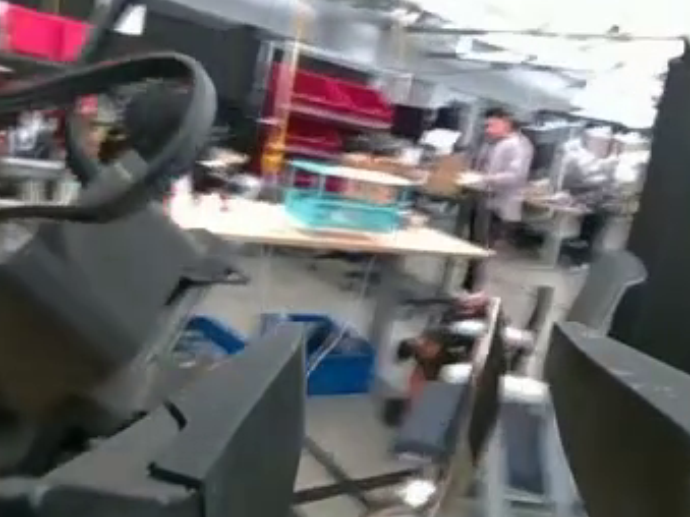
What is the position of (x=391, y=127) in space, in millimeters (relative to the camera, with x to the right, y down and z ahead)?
(313, -872, 4365)

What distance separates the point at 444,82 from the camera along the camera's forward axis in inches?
198.31

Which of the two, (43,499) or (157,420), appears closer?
(43,499)

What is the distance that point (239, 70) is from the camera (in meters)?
4.49

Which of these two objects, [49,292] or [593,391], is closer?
[593,391]

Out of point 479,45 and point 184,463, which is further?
point 479,45

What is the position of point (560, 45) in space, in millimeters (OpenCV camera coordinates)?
(1629, -1604, 4892)

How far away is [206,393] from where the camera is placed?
0.08 metres

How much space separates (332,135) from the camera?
4205mm

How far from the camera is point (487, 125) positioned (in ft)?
14.83

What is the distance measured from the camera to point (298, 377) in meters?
0.10

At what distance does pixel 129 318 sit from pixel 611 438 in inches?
4.99

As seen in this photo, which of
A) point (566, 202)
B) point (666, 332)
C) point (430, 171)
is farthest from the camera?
point (566, 202)

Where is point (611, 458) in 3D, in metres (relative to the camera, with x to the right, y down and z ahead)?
(0.034, 0.025, 0.083)

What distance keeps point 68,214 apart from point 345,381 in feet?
9.77

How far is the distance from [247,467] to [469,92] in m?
5.19

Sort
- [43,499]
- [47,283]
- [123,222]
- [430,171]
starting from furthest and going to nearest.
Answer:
[430,171], [123,222], [47,283], [43,499]

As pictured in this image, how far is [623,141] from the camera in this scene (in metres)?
4.80

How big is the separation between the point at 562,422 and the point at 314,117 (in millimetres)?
4135

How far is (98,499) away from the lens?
0.04 metres

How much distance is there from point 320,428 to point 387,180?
3.444 feet

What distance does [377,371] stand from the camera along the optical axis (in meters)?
3.31

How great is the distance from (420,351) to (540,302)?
55.3 centimetres
